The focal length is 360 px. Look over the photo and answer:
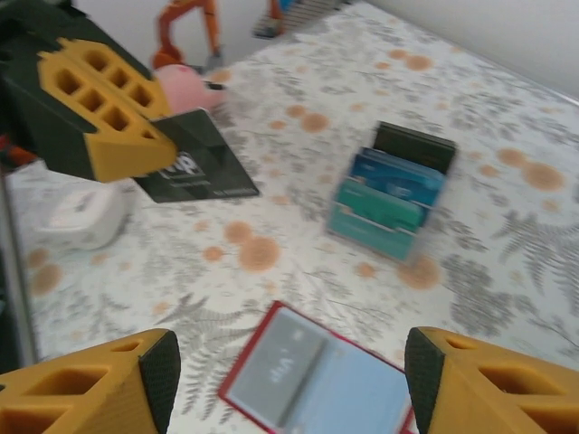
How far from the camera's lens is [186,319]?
1.237 feet

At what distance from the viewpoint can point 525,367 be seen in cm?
7.0

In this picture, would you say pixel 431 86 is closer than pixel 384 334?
No

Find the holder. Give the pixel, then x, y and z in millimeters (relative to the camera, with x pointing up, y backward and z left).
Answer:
[317, 390], at (-154, -314, -24)

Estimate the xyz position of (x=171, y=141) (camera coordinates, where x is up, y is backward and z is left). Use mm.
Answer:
(37, -174, 58)

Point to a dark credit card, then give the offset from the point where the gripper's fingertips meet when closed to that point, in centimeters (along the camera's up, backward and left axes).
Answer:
(194,163), offset (6.1, -8.8, 4.9)

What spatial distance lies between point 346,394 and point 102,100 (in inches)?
11.34

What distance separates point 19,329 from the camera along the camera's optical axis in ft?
1.300

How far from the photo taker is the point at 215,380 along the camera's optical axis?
0.338m

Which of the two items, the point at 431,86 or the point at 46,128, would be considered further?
the point at 431,86

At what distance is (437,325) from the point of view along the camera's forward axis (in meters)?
0.337

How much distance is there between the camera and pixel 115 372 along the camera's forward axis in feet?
0.225

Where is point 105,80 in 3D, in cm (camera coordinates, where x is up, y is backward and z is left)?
(6.2, -16.1, 8.5)

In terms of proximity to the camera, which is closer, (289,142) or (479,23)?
(289,142)

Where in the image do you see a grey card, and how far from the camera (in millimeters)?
(288, 369), 327 millimeters

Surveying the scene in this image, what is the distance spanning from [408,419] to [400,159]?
24.2 cm

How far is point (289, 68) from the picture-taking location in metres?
0.604

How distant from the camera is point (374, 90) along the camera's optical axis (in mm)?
540

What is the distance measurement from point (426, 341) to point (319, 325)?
282 millimetres

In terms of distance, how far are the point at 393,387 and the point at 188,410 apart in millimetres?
187
